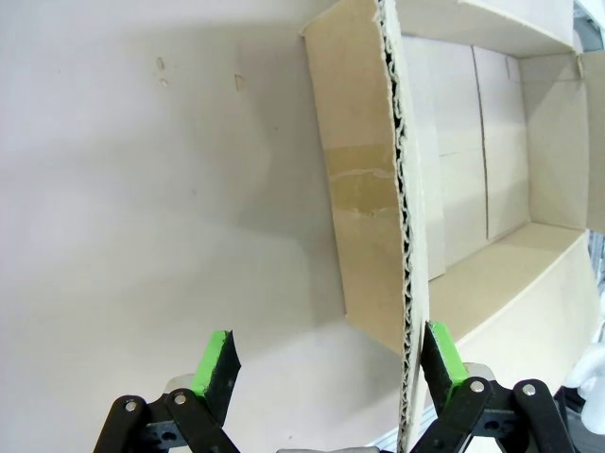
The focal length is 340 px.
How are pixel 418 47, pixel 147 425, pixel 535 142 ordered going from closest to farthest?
pixel 147 425 < pixel 418 47 < pixel 535 142

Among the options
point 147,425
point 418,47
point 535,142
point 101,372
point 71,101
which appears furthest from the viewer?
point 535,142

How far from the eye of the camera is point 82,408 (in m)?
0.208

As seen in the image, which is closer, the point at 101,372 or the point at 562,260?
the point at 101,372

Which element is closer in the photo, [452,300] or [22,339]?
[22,339]

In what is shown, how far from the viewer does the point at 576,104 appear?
319mm

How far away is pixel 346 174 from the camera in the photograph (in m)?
0.240

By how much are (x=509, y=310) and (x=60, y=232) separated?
0.362 m

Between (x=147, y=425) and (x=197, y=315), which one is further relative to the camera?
(x=197, y=315)

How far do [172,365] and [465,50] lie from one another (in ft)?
1.414

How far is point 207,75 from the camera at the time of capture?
0.215m

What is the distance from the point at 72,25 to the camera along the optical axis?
0.163 meters

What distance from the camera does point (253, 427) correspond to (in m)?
0.283

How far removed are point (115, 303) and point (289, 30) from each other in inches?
9.45

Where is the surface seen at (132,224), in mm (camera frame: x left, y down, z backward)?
(114, -5, -211)

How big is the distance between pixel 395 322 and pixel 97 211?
217 millimetres

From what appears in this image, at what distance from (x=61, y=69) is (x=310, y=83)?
18.4 centimetres

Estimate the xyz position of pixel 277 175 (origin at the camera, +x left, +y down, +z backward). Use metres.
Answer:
(0.019, -0.042, -0.252)

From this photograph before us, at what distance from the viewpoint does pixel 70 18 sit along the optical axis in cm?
16.1

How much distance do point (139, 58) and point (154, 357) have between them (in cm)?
21.5

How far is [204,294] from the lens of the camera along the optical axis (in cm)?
24.3

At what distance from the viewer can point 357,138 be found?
213mm

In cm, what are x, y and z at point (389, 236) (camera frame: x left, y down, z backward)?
(-5.5, 0.3, -21.0)
